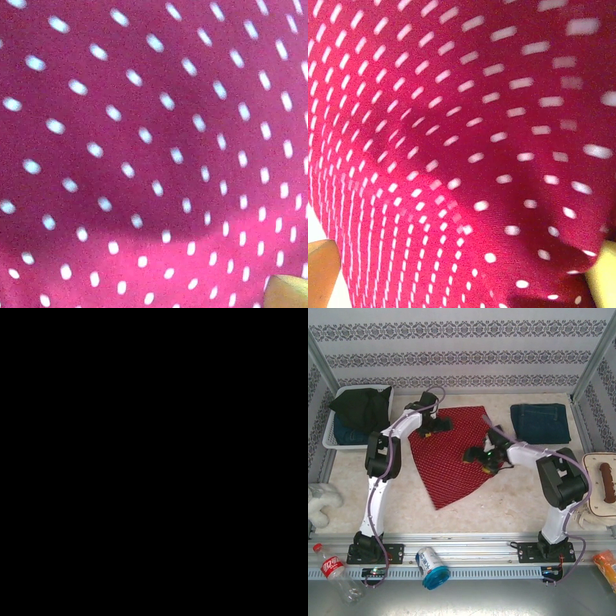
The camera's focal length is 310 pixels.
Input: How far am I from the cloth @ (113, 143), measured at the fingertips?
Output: Around 4.5 centimeters.
